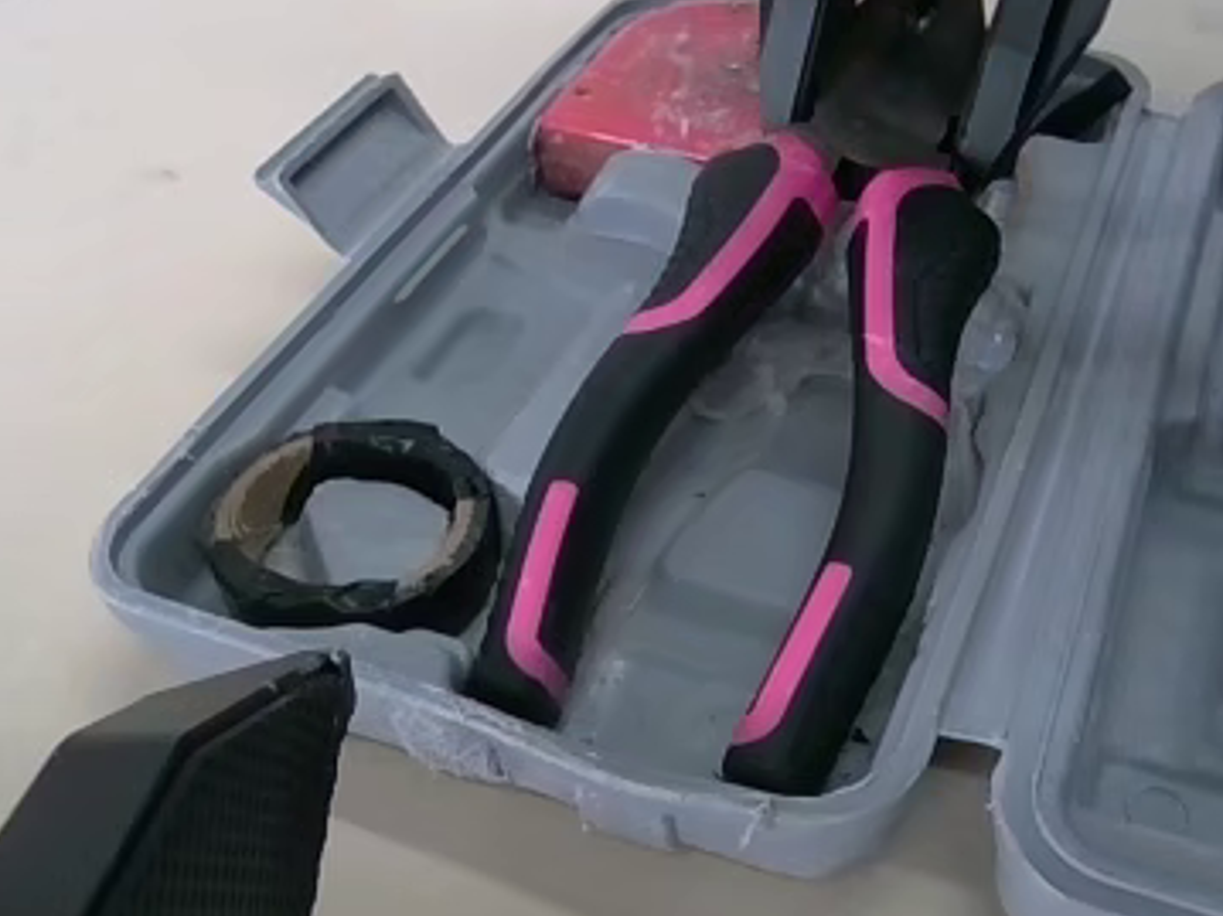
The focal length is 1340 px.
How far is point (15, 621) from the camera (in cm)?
19.0
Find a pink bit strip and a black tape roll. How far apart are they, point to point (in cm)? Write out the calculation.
Pink bit strip: pixel (809, 178), depth ≈ 21.3 cm
Black tape roll: pixel (345, 451), depth ≈ 20.4 cm
Difference across the image ≈ 8.4 cm
Depth difference = 21.3 − 20.4 = 0.9 cm
Distance = √(difference across the image² + depth difference²) = √(8.4² + 0.9²) = 8.4 cm
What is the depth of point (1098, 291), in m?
0.225
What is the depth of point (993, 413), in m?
0.209
